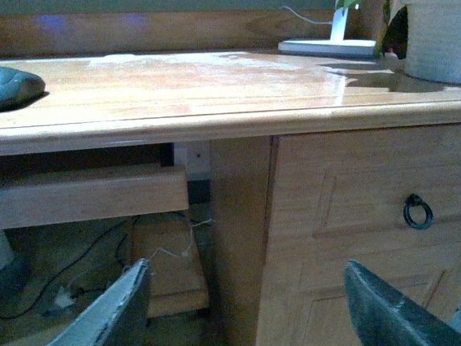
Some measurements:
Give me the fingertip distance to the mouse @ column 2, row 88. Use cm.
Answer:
33.1 centimeters.
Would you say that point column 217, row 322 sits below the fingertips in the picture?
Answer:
Yes.
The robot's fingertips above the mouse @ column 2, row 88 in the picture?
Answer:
No.
